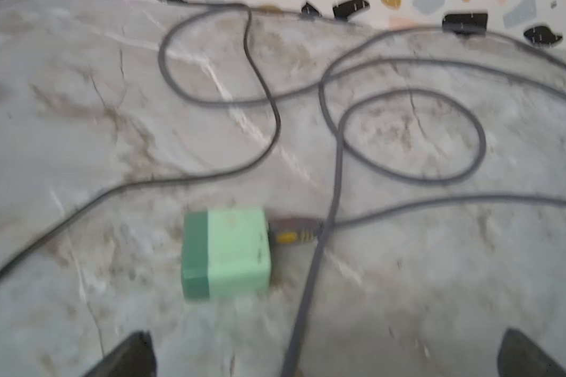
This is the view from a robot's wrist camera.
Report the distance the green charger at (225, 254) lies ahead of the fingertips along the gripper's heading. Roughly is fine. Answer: Looking down the gripper's axis, the fingertips are behind the green charger at (225, 254) by 8 centimetres.
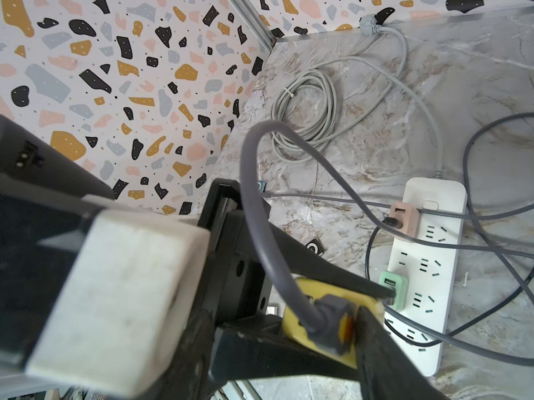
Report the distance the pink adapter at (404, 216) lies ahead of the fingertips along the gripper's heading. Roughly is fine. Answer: Looking down the gripper's axis, the fingertips are behind the pink adapter at (404, 216) by 19 centimetres.
